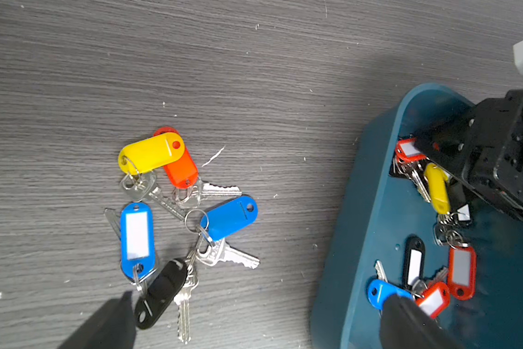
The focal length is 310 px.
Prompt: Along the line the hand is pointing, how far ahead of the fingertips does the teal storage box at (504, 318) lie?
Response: Something like 107 mm.

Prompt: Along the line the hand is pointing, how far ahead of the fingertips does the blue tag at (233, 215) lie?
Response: Something like 134 mm.

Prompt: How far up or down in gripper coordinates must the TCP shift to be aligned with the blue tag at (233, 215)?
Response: The up/down move of the end effector in its own frame that lines it up with the blue tag at (233, 215) is 74 mm down.

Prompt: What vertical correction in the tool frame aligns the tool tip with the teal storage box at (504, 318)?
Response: In the end effector's frame, the vertical correction needed to align with the teal storage box at (504, 318) is 153 mm down.

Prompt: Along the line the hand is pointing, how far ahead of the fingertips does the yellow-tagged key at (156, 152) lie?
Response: Something like 142 mm.

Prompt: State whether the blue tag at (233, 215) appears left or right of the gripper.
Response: Pretty sure it's left.

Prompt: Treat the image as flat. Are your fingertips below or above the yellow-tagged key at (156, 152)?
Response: The fingertips appear below the yellow-tagged key at (156, 152) in the image.

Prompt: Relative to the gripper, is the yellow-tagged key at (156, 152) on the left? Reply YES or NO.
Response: YES

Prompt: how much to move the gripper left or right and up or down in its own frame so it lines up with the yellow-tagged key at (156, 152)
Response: It's 71 mm left and 24 mm down in the gripper's frame.

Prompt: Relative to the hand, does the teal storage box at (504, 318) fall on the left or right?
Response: Hmm, right.

